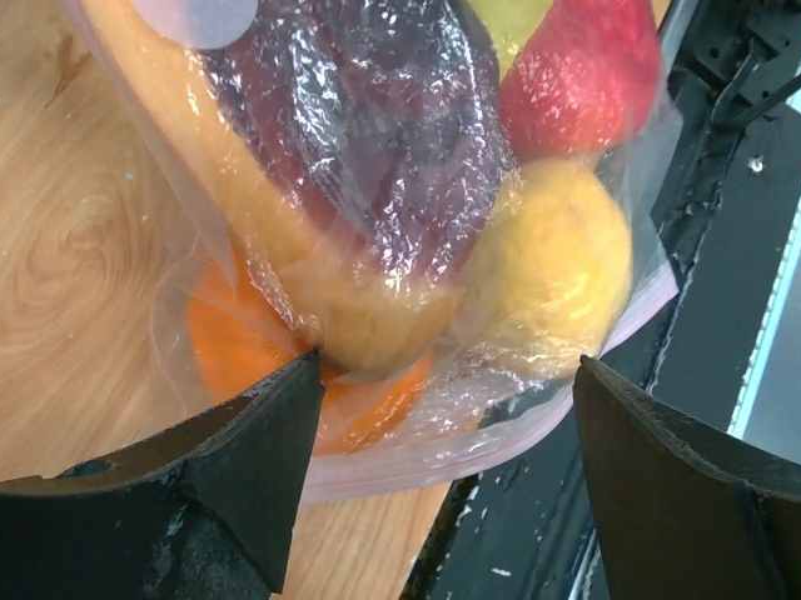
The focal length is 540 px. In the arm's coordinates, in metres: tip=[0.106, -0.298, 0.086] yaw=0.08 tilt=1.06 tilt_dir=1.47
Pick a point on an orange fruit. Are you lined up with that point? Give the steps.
Orange fruit: at (245, 344)
Going straight down, the gripper lands at: (432, 369)
Gap right in the picture ≈ -0.054 m
Gap up in the picture ≈ 0.006 m
Picture right, in the arm's axes = (cos(yaw), sin(yaw)) = (cos(0.08), sin(0.08)) = (0.997, 0.080)
Picture up, in the arm's axes = (-sin(yaw), cos(yaw)) = (-0.080, 0.997)
Move = gap right * picture right + gap up * picture up = -0.054 * (0.997, 0.080) + 0.006 * (-0.080, 0.997) = (-0.054, 0.002) m
New position = tip + move = (0.106, -0.298) + (-0.054, 0.002) = (0.052, -0.296) m
Length of the move = sqrt((-0.054)^2 + 0.002^2) = 0.054 m
Lined up (within 0.02 m)? 0.054 >= 0.02, so no
